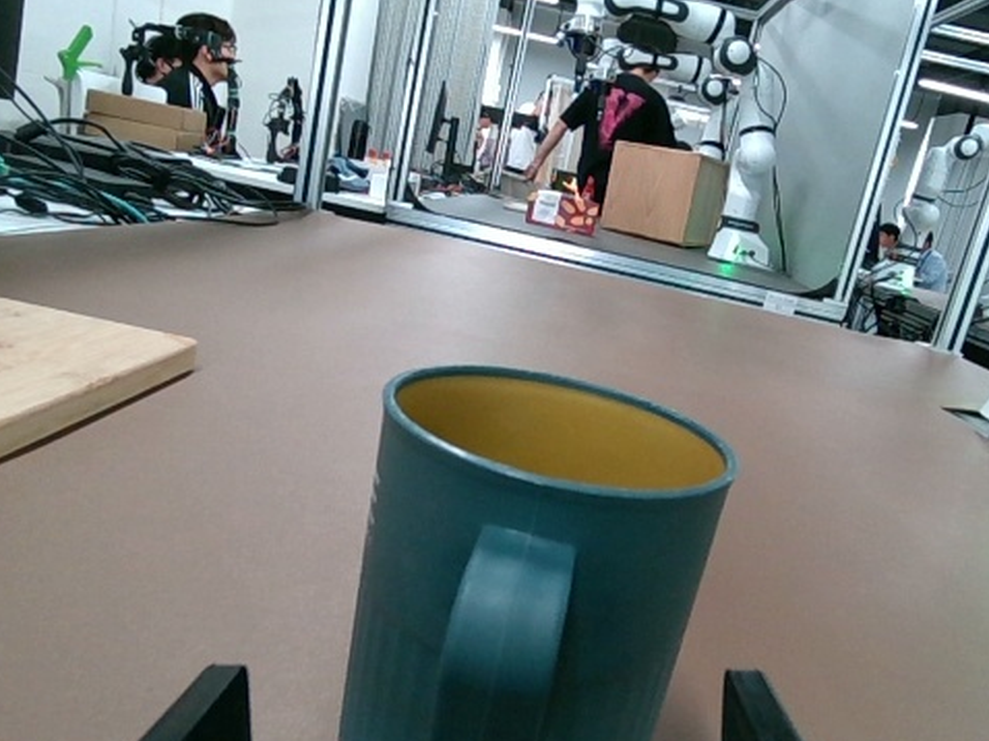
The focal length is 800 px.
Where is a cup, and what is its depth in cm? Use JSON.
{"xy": [545, 512], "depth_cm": 14.2}
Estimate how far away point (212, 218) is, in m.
1.074
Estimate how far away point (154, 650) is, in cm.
22.1
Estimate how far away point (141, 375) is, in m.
0.399
